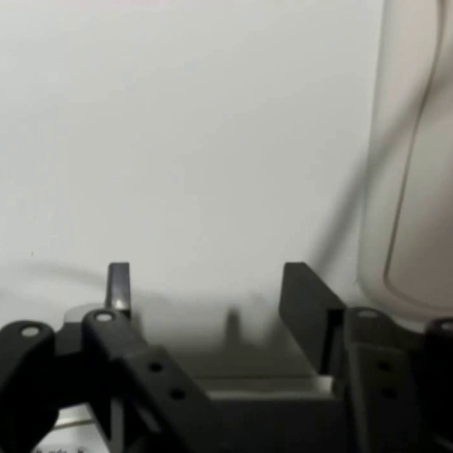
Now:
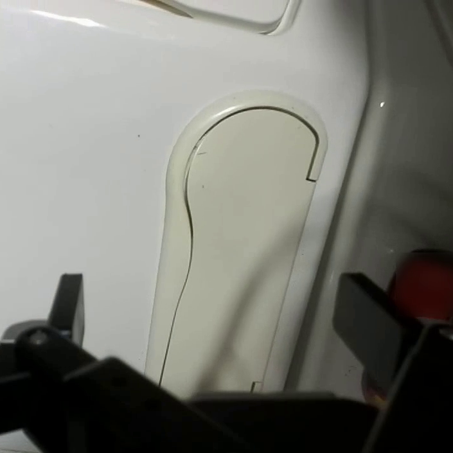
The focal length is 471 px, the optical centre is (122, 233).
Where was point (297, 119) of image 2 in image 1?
out of view
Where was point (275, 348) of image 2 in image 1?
out of view
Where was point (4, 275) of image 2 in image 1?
[137, 132]
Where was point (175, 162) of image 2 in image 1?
out of view
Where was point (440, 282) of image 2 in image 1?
out of view
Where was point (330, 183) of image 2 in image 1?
out of view
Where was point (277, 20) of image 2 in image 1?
out of view
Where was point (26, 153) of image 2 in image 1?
out of view
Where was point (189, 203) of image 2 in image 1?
out of view
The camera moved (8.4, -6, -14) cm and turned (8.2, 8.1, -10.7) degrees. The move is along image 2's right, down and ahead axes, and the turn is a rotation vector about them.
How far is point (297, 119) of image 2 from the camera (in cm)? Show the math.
In image 1: out of view, so can't triangulate
Depth ≈ 41.5 cm
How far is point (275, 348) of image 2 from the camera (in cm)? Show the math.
In image 1: out of view, so can't triangulate
Depth ≈ 46.2 cm
